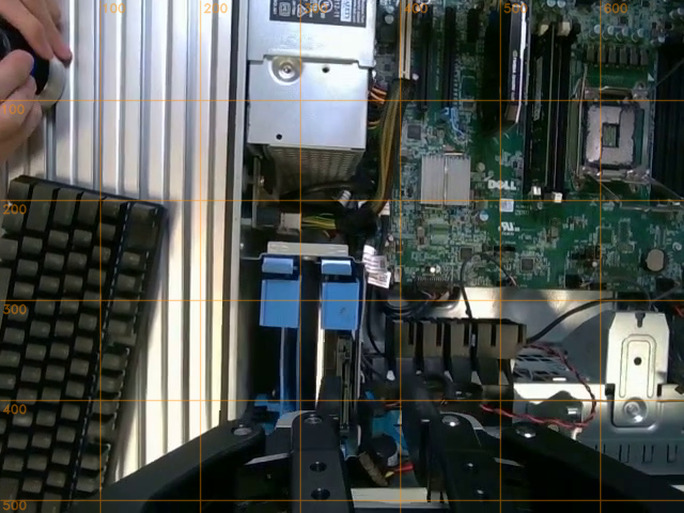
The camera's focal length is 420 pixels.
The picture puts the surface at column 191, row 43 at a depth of 38.2 cm.
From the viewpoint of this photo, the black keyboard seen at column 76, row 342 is 35.0 cm away.
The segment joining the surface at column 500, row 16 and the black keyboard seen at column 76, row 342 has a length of 43.5 cm.
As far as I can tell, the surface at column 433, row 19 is 37.1 cm from the camera.
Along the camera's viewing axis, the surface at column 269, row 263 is 22.9 cm out.
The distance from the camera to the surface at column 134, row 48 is 37.9 cm.
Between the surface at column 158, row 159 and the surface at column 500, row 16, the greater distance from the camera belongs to the surface at column 158, row 159.
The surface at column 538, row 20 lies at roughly 37.4 cm from the camera.
